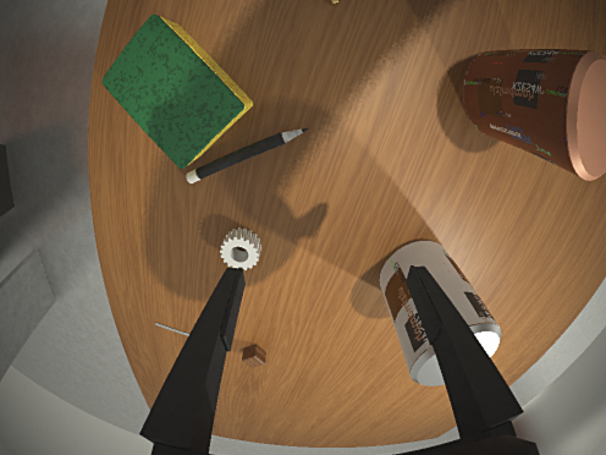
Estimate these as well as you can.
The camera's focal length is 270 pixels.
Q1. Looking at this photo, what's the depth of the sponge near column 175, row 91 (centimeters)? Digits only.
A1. 13.4

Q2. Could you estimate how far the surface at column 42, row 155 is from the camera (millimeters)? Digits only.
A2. 774

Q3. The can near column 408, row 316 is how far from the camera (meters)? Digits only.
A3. 0.177

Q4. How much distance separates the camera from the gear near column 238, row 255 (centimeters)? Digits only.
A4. 22.8

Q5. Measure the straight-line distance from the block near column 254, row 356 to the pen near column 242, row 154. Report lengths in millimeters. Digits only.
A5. 223

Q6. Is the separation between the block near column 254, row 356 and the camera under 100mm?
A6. No.

